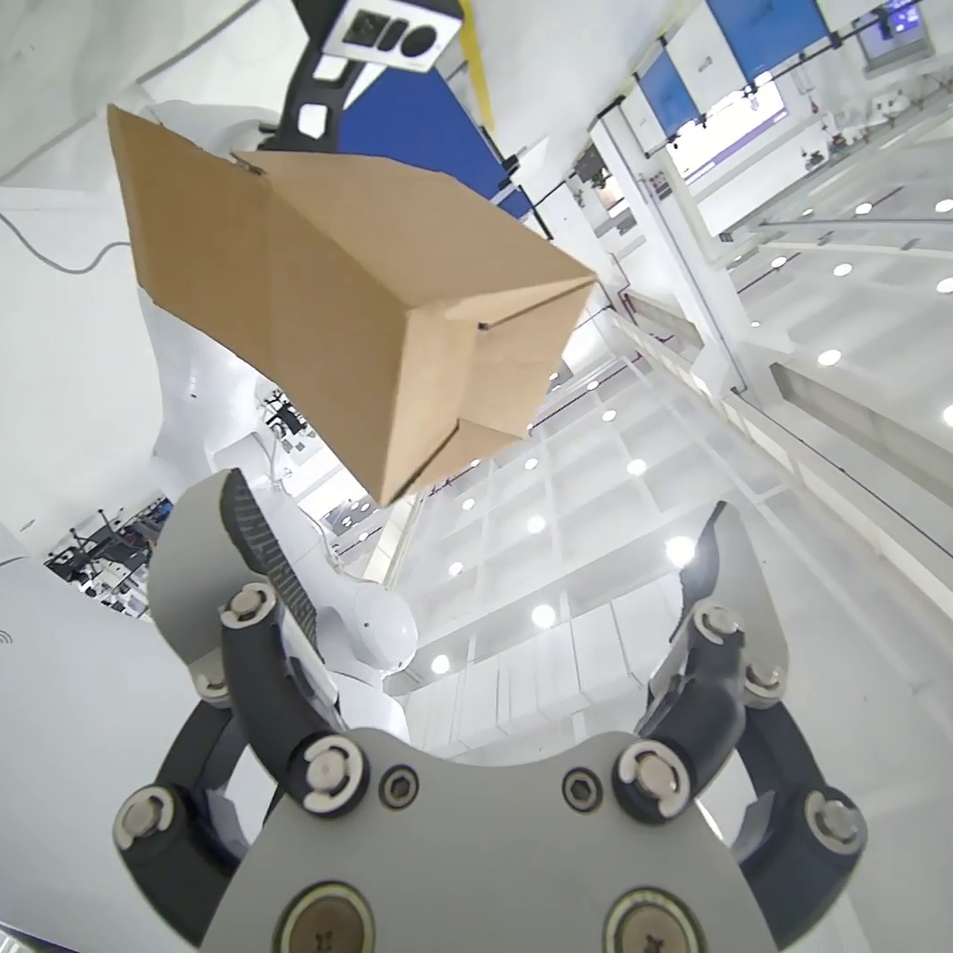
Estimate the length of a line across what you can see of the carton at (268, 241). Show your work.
True span ≈ 17.8 cm
Endpoints: (109, 134), (530, 418)
Apparent span = √((530 - 109)² + (418 - 134)²) = 508 px
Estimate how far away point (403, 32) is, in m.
0.169
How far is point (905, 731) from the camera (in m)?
3.061
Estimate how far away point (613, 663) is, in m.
4.937
